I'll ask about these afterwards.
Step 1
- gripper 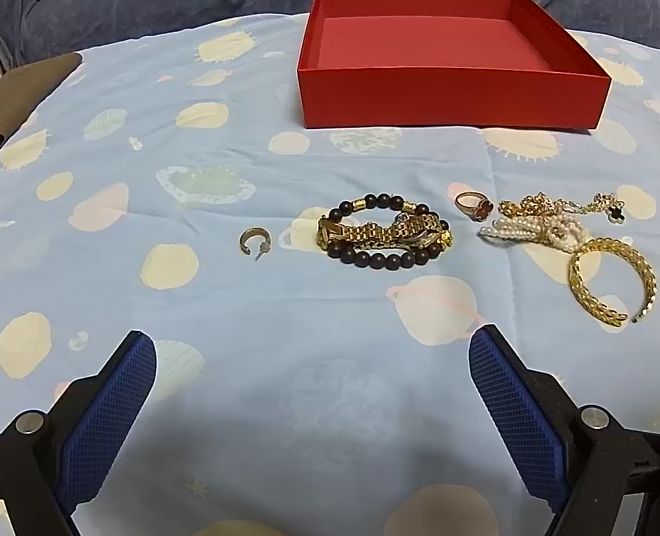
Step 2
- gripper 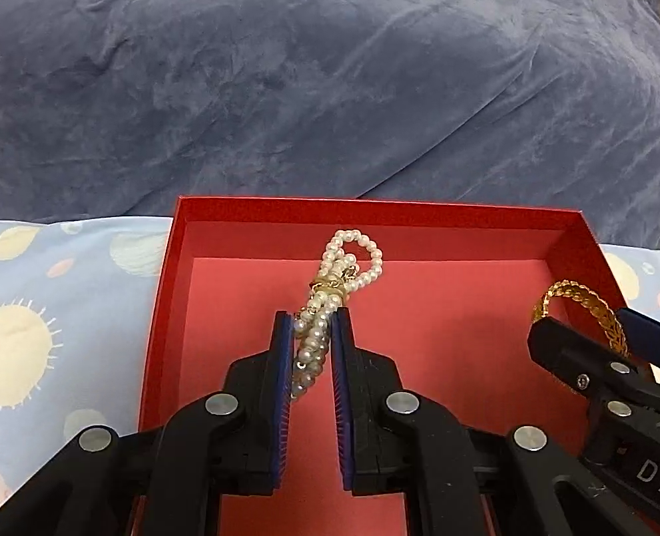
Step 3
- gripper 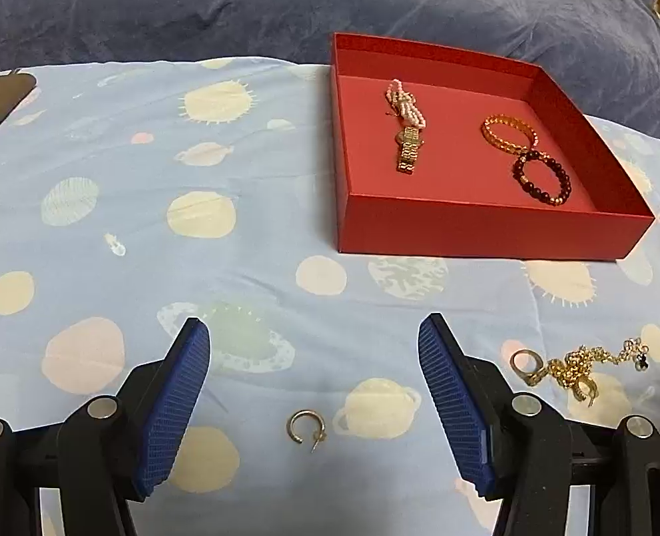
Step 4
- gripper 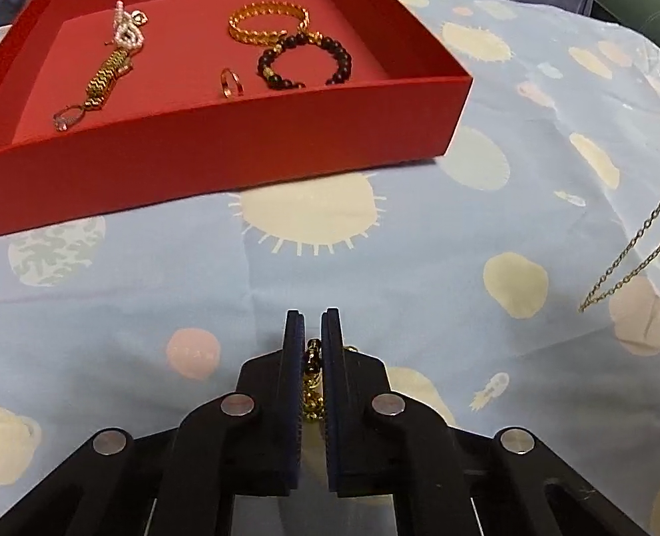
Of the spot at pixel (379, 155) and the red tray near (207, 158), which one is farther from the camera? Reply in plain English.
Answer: It's the spot at pixel (379, 155).
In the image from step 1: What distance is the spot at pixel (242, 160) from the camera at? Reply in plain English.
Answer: It's roughly 27.4 centimeters from the lens.
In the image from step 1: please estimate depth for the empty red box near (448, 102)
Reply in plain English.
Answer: I'd say 26.6 centimeters.
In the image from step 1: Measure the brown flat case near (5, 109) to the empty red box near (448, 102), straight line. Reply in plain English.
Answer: It comes to 47.8 centimeters.
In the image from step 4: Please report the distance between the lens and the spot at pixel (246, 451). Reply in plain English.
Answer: Its depth is about 7.3 centimeters.
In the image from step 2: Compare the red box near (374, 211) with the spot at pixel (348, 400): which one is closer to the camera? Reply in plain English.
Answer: That's the spot at pixel (348, 400).
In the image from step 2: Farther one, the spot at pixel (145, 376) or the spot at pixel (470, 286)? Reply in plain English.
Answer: The spot at pixel (470, 286) is the more distant one.
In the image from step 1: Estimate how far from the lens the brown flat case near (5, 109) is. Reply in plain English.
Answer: Roughly 34.7 centimeters from the viewpoint.
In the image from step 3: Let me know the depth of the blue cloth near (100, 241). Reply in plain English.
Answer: Depth: 23.2 centimeters.
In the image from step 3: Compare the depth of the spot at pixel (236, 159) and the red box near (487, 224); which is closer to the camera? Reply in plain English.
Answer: The red box near (487, 224), I think.
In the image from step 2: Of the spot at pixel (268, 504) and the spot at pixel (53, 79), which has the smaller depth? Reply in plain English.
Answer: The spot at pixel (268, 504) is closest.
